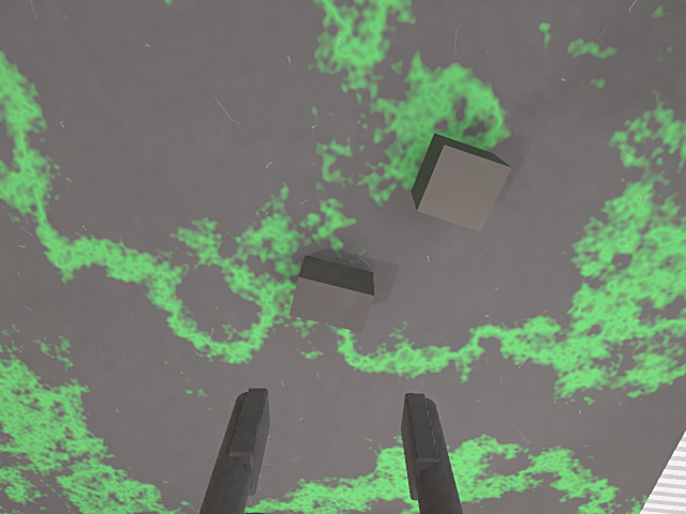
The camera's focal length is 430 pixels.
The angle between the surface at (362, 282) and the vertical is 0°.
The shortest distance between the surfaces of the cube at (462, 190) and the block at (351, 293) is 6.7 centimeters.
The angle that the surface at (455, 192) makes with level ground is 0°.
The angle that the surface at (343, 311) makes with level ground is 0°.
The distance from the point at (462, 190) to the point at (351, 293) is 9.9 centimeters.
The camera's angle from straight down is 25°.
